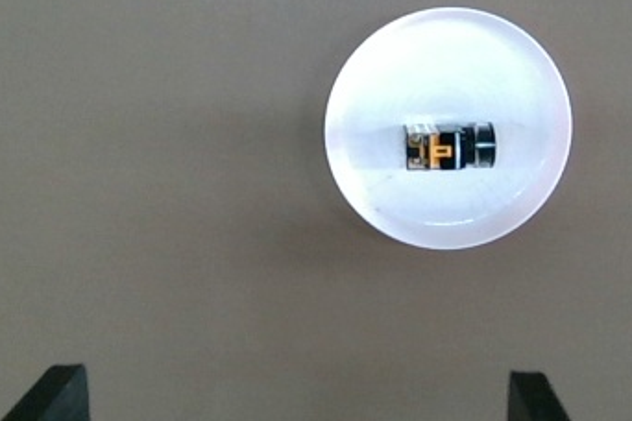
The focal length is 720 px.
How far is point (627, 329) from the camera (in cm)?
58.4
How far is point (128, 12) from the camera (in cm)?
54.3
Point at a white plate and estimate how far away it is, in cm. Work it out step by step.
Position in the image: (440, 65)
Edge pixels: (326, 128), (570, 128)
Size in pixels = 570 - 326 = 244 px
True size ≈ 18.4 cm
Distance from the camera = focal length × true size / size in pixels = 720 × 18.4 / 244 = 54.3 cm
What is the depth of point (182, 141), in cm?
56.1
